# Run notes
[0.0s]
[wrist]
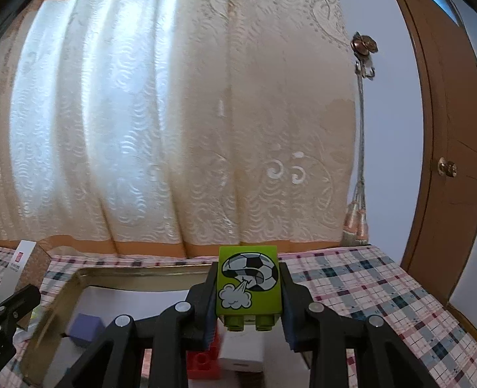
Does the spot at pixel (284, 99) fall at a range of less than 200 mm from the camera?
no
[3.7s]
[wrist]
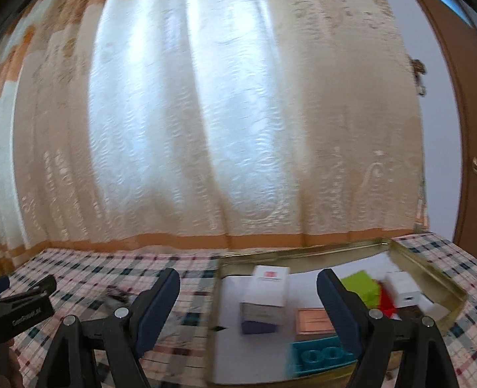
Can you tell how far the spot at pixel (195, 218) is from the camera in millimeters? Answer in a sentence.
I'd say 384 mm.
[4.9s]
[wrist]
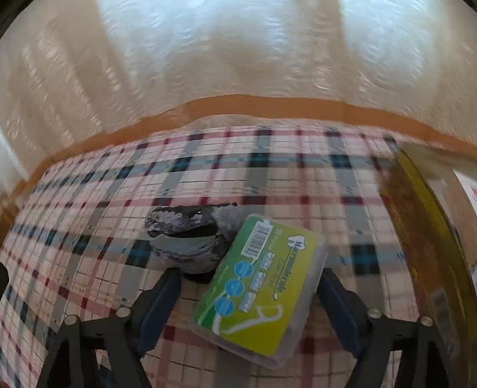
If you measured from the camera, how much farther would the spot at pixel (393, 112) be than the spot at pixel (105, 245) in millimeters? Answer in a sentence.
It's 49 mm farther away.
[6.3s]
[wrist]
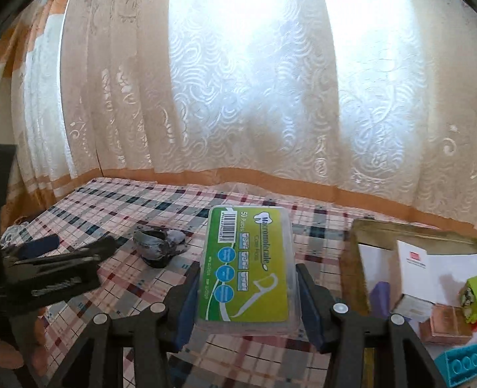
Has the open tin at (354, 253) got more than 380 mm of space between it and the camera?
no
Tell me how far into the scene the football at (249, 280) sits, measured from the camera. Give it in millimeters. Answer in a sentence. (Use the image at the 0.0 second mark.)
That's 92 mm.
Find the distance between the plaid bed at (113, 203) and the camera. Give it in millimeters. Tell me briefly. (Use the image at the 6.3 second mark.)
Estimated at 355 mm.
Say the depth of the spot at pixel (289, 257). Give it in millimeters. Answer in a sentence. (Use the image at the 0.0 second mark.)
The camera is 340 mm from the spot at pixel (289, 257).
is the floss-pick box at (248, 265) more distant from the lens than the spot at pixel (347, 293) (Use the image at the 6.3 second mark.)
no
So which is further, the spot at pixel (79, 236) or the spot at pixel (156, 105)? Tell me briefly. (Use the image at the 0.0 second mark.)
Farther: the spot at pixel (79, 236)
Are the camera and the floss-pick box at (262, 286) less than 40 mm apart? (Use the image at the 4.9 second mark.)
no
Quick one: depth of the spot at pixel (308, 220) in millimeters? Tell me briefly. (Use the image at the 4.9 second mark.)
144 mm, roughly.
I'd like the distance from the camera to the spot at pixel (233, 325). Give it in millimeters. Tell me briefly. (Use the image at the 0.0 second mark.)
Around 85 mm.
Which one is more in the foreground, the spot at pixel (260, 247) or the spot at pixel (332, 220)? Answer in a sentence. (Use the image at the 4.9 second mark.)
Pretty sure it's the spot at pixel (260, 247).
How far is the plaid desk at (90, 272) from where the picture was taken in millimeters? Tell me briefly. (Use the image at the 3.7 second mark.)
Approximately 319 mm.
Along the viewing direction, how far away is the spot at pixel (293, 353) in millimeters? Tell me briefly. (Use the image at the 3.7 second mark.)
Maybe 108 mm.
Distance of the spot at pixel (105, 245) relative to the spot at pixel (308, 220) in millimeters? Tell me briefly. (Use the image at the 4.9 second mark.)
Roughly 175 mm in a straight line.
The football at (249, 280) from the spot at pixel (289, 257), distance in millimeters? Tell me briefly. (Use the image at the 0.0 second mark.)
Around 271 mm.
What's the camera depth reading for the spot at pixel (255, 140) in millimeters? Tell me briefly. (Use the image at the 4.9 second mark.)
Close to 228 mm.
